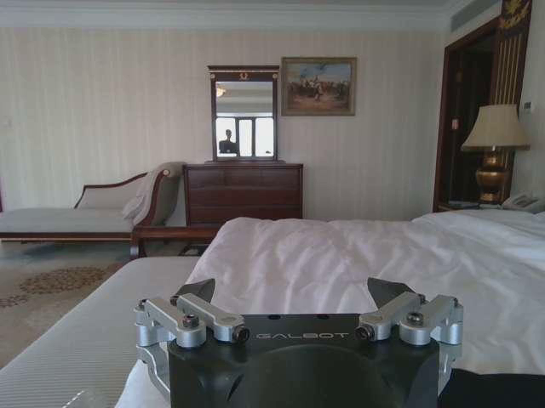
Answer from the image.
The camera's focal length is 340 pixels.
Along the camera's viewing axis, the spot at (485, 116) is 95.3 in out.
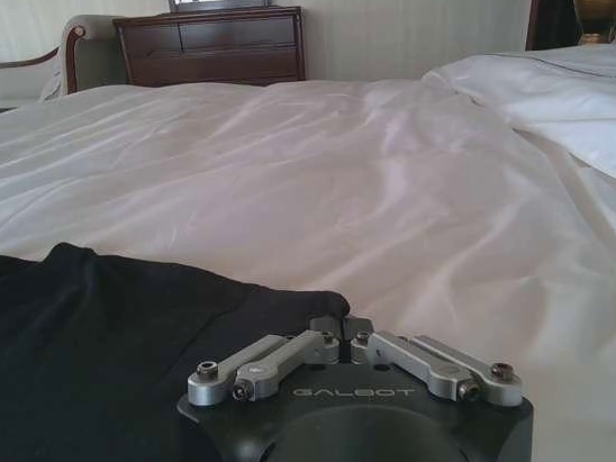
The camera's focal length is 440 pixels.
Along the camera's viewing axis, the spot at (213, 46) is 107.2 in out.
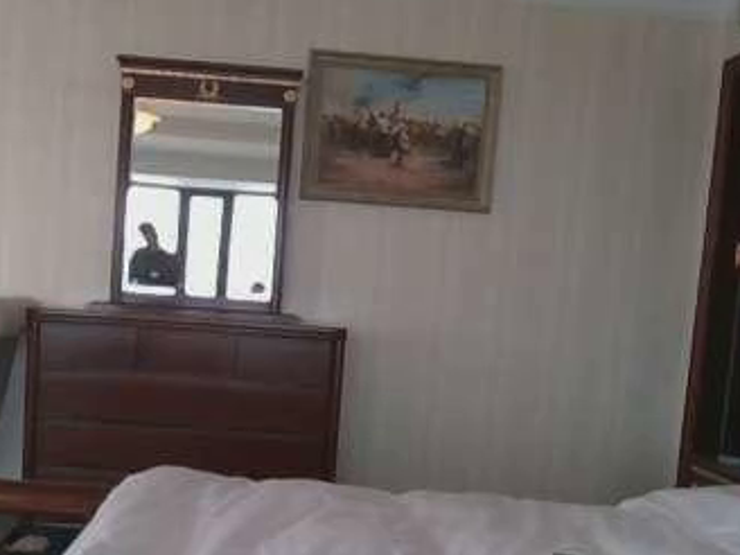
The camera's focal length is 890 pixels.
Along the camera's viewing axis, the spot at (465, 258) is 151.3 in out.
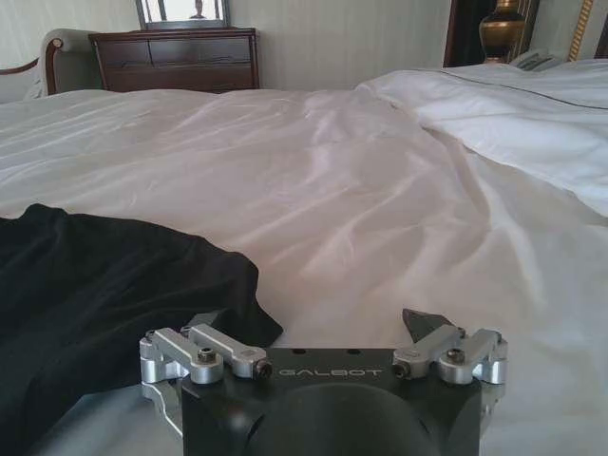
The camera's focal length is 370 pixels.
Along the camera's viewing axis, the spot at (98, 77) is 114.3 in out.
